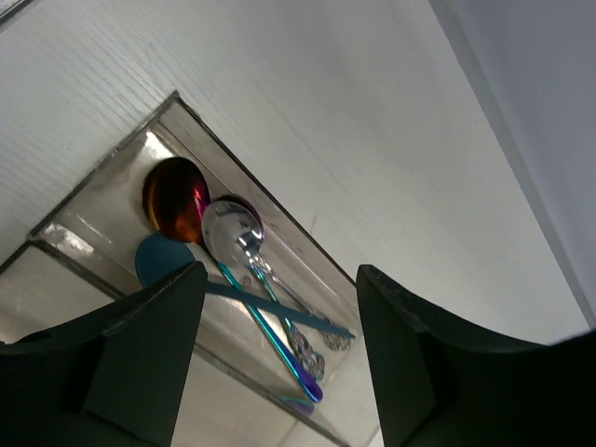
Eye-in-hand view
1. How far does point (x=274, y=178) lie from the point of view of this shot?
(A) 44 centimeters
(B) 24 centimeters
(B)
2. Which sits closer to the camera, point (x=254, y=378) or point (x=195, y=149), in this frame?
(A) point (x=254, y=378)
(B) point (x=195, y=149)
(B)
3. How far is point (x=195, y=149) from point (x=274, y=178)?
5 centimeters.
